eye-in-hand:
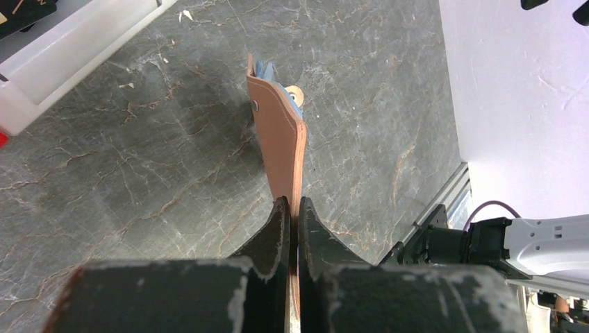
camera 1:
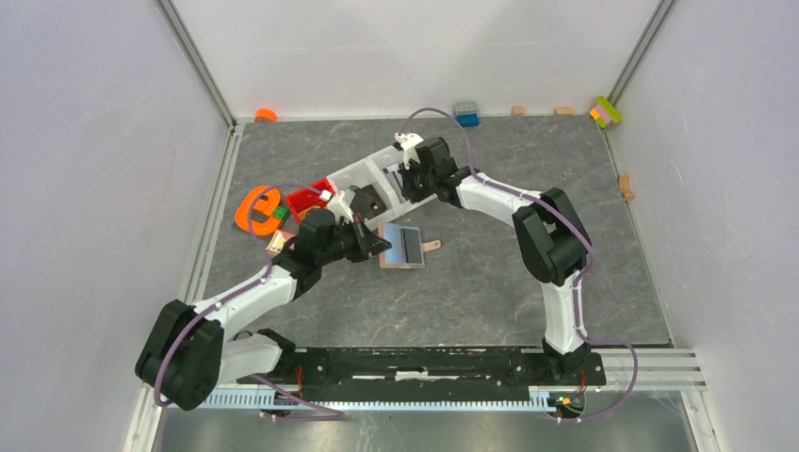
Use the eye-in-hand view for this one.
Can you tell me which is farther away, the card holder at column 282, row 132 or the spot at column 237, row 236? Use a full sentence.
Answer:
Of the pair the card holder at column 282, row 132 and the spot at column 237, row 236, the one farther out is the spot at column 237, row 236.
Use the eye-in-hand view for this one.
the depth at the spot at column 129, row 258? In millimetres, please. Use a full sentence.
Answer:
From where the picture was taken, the spot at column 129, row 258 is about 192 mm away.
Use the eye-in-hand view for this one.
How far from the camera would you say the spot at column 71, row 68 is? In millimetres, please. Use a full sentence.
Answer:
From the lens, the spot at column 71, row 68 is about 142 mm away.
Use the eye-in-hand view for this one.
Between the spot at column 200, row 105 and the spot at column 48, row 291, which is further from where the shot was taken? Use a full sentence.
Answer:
When the spot at column 48, row 291 and the spot at column 200, row 105 are compared by camera distance, the farther is the spot at column 200, row 105.
